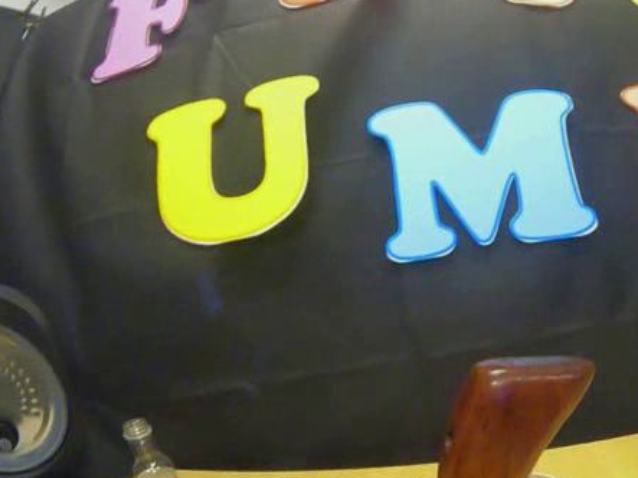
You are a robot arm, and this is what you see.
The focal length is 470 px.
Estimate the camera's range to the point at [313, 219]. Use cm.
78.9 centimetres
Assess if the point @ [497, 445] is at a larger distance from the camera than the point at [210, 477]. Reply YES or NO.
NO
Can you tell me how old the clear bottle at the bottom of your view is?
No, I can't tell the bottle's age from a photo.
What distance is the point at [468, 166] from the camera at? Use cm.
75.5 centimetres
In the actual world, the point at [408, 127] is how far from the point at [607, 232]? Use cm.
40.8 centimetres
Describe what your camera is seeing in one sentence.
Colourful cut-out letters, including a yellow U and a light blue M, are fixed to a dark cloth backdrop, with a brown wooden-looking object, the top of a clear bottle and part of a round grey object in front of it.
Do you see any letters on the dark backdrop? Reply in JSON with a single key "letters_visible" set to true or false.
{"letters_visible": true}
